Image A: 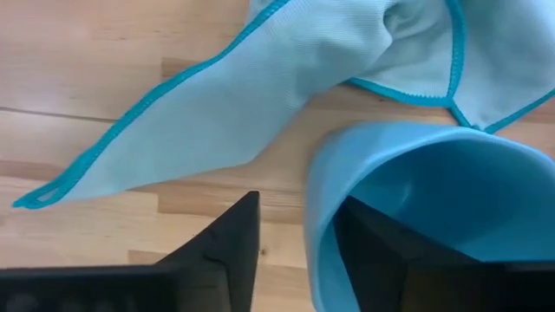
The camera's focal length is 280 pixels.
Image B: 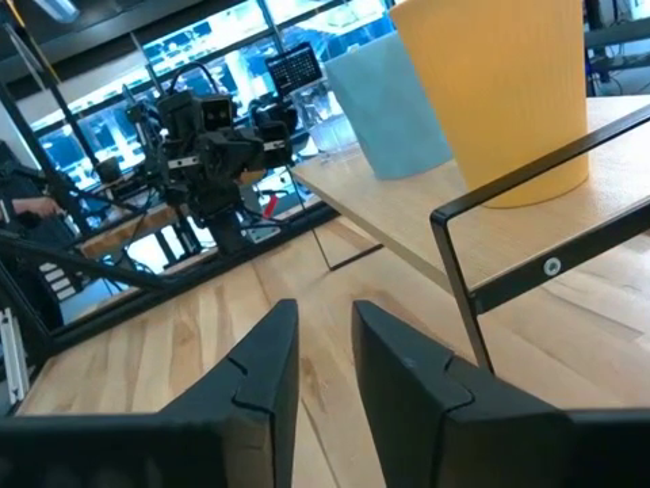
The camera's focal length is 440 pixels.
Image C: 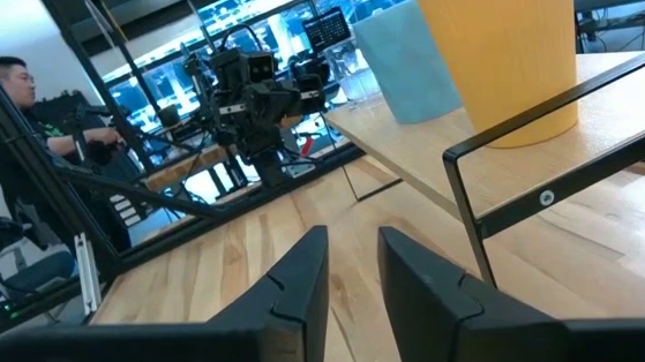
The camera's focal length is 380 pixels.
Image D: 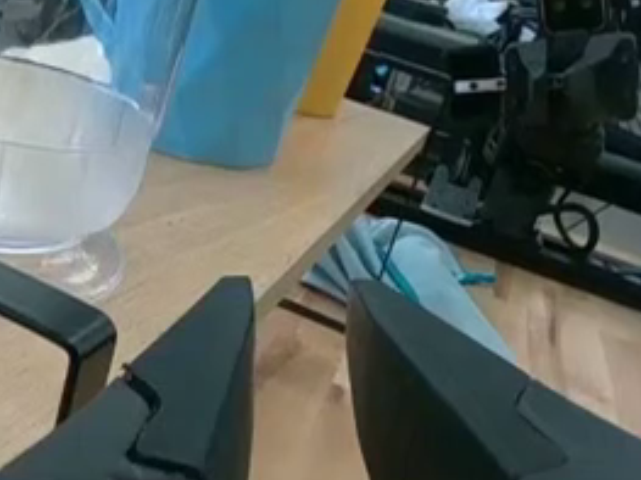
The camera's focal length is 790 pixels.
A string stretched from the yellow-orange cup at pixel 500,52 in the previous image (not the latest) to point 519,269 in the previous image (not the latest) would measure 22.8cm.
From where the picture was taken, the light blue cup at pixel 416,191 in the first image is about 17.0cm away.
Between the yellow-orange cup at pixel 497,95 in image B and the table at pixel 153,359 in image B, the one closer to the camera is the yellow-orange cup.
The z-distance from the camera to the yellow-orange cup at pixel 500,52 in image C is 18.8cm.
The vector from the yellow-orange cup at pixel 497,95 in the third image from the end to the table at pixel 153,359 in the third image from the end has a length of 51.8cm.
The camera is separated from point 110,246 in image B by 165.9cm.
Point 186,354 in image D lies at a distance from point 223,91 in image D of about 22.9cm.
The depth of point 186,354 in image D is 8.0cm.
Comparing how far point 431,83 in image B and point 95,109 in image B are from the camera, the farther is point 95,109 in image B.
